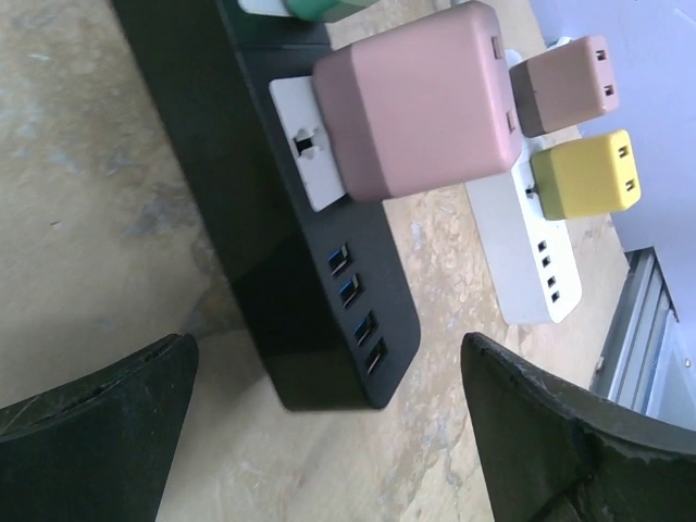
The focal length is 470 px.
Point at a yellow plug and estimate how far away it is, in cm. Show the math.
Location: (585, 171)
Endpoints: (577, 139), (594, 214)
Apparent span = √((594 − 577)² + (214 − 139)²) = 77 px
True span ≈ 4.1 cm
Distance from the camera = focal length × true span / apparent span = 470 × 4.1 / 77 = 25.0 cm
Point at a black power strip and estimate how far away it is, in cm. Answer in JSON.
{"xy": [310, 261], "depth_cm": 12.9}
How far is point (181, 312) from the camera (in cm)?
15.4
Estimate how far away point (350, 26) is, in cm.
22.0
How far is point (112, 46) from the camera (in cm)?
14.8
